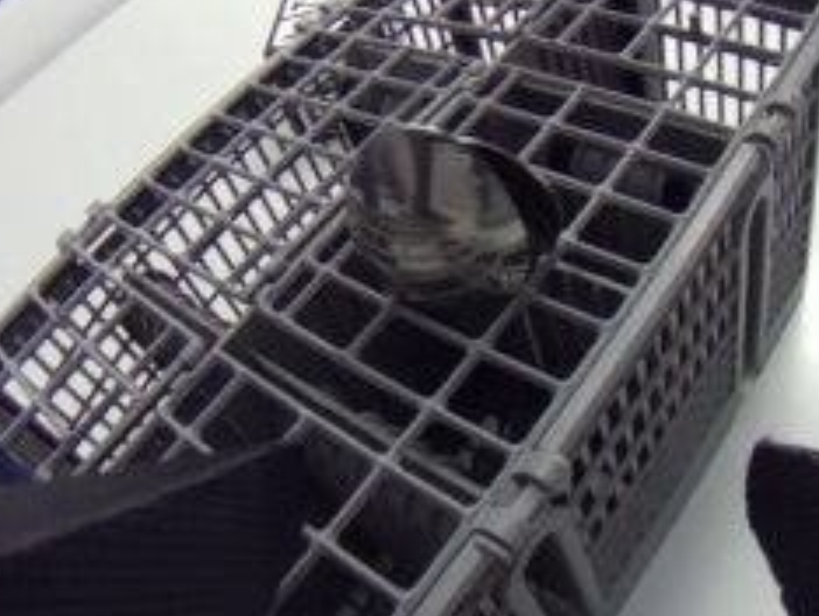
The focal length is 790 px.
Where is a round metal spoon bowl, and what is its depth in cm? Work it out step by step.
Location: (449, 215)
Edges: (356, 191), (549, 255)
Size in the image = √((549 - 356)² + (255 - 191)²) = 203 px
True size ≈ 3.7 cm
Distance from the camera = focal length × true size / size in the image = 790 × 3.7 / 203 = 14.4 cm
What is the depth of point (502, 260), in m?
0.145
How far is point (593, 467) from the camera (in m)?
0.153
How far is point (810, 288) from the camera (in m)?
0.281
